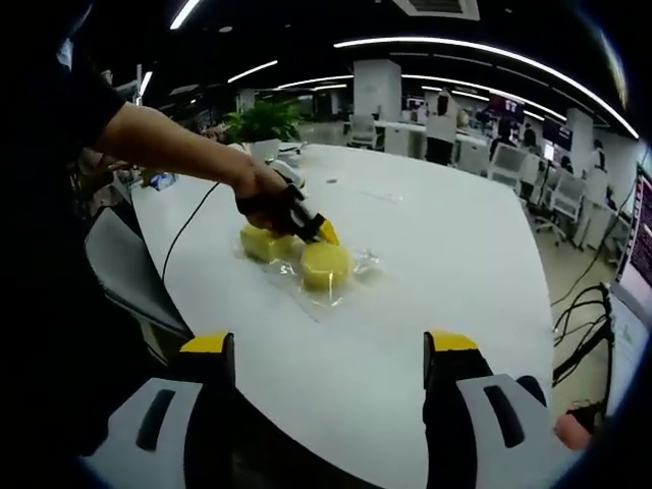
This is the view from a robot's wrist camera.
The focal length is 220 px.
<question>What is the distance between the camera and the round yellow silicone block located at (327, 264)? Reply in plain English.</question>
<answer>Looks like 32.4 centimeters.</answer>
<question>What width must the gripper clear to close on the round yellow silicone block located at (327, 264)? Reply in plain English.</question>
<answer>Roughly 7.6 centimeters.</answer>
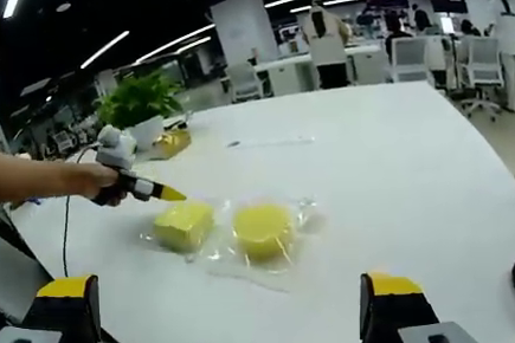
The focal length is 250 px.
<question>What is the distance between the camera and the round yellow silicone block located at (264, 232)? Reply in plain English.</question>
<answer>Looks like 31.0 centimeters.</answer>
